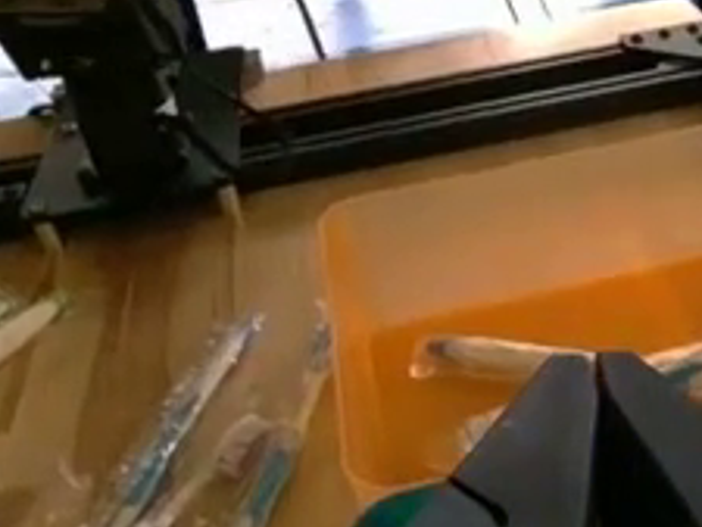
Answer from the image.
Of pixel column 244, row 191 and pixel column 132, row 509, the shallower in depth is pixel column 132, row 509.
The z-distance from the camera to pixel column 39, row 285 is 0.587 m.
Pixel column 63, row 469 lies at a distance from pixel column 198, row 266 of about 0.149 m.
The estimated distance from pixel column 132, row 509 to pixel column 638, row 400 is 0.363 m.
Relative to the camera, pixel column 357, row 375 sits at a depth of 0.428 m.
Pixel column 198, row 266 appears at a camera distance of 0.572 m.
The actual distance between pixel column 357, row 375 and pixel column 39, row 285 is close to 0.237 m.
